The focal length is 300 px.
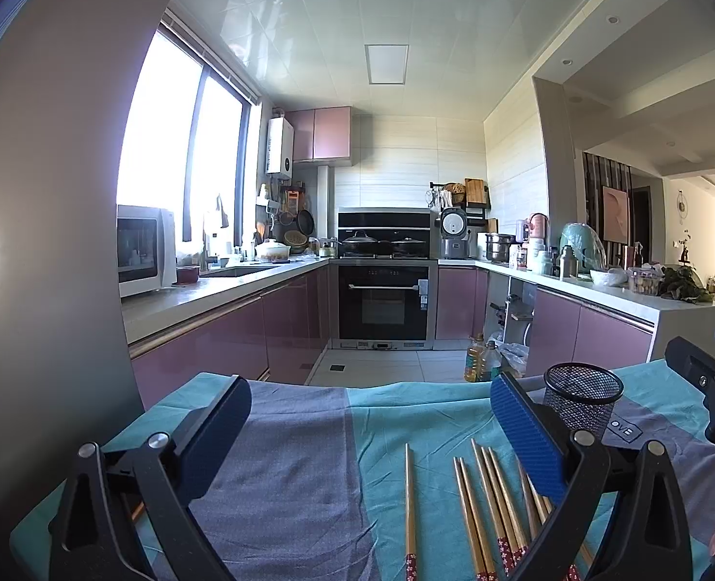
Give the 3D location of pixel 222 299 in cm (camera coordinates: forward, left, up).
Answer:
(78.7, 38.5, -2.5)

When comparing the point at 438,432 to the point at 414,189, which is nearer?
the point at 438,432

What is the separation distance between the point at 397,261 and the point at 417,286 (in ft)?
0.852

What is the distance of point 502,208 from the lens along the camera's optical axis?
2.351 m

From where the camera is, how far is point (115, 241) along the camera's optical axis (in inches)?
12.20

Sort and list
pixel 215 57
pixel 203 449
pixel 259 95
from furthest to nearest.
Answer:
1. pixel 259 95
2. pixel 215 57
3. pixel 203 449

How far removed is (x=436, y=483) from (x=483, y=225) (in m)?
2.821

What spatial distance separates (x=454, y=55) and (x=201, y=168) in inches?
72.76

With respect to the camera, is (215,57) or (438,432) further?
(215,57)

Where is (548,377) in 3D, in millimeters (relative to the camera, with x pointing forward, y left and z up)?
(233, -181, -83)

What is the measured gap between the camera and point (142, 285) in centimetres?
64.8

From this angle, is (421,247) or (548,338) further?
(421,247)

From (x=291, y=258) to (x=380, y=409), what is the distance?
2.013 meters

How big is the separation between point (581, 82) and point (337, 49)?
187.8cm

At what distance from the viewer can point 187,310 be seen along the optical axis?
614 millimetres

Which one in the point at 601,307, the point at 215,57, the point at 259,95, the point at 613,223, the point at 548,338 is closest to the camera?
the point at 601,307

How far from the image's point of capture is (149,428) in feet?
0.828

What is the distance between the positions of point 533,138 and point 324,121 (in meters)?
1.832

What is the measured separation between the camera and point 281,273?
4.242 feet

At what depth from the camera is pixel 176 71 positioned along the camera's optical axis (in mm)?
1106

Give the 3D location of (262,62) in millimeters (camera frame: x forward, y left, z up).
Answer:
(1588, 700, 1621)

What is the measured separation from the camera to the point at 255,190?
2168mm

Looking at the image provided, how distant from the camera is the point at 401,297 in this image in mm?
2419
